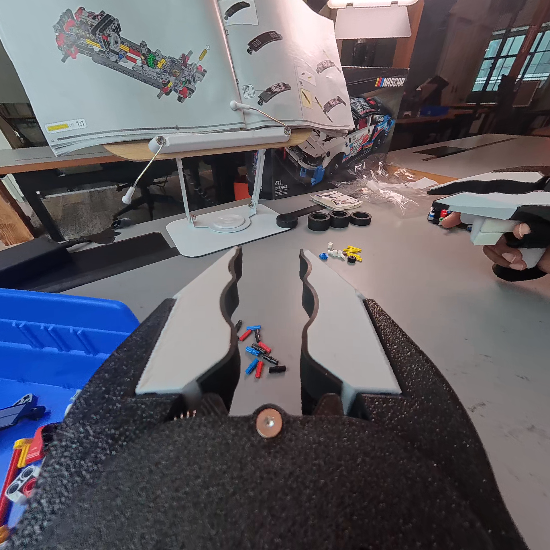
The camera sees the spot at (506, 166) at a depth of 27.6 inches.
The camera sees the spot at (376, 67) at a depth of 21.0 inches.
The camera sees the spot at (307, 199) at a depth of 23.5 inches.
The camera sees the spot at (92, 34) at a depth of 10.3 inches.
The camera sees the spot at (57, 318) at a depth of 6.2 inches.
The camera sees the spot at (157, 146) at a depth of 11.8 inches.
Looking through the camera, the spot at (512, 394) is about 7.7 inches away.
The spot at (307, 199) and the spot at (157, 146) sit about 15.0 inches from each other.
